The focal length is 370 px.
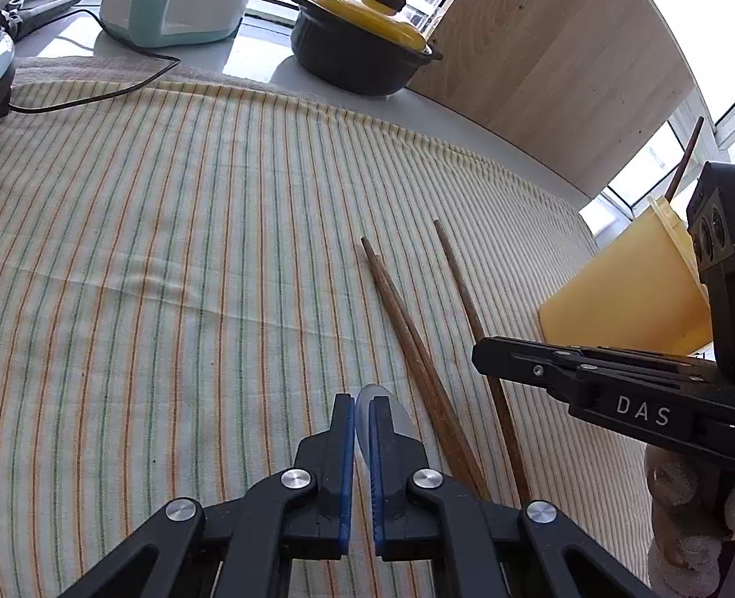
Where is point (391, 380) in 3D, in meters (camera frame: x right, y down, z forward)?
(0.012, 0.039, 0.176)

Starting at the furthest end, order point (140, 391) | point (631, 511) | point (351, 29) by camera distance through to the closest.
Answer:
1. point (351, 29)
2. point (631, 511)
3. point (140, 391)

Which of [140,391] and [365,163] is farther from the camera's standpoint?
[365,163]

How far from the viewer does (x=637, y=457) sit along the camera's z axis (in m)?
0.26

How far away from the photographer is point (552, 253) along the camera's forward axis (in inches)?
14.66

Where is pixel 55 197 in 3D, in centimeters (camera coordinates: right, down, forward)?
(-15.6, -5.4, 13.1)

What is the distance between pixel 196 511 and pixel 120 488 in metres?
0.06

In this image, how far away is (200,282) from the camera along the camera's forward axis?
6.02 inches

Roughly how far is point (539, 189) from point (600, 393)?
43.0 centimetres

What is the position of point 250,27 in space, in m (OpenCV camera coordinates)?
(-0.146, -0.352, 0.364)

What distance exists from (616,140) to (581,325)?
2.000ft

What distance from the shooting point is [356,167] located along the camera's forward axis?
0.862ft

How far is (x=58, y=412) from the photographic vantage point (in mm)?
94

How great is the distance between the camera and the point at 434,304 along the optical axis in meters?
0.22

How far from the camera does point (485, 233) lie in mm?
306

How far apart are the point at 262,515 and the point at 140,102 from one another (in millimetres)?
259

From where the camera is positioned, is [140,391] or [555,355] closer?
[140,391]

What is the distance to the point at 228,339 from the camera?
0.15 meters

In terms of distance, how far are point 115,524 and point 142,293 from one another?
94mm

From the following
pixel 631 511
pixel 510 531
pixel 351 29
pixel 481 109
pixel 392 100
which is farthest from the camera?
pixel 481 109

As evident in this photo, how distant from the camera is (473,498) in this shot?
68 millimetres

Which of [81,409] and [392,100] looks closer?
[81,409]

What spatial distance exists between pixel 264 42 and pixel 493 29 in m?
0.31
